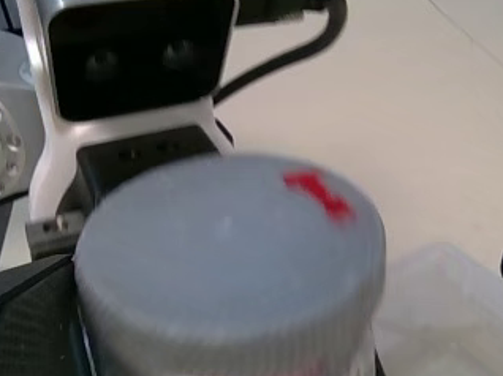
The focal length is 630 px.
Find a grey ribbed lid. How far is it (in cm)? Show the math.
Pixel: (223, 264)
Edges: (76, 265), (383, 265)
Size in the image = 383 - 76 = 307 px
Real size ≈ 4.5 cm
Depth = focal length * real size / size in the image = 630 * 4.5 / 307 = 9.2 cm
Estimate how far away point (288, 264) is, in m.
0.09
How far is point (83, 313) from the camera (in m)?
0.10
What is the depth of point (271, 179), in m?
0.11
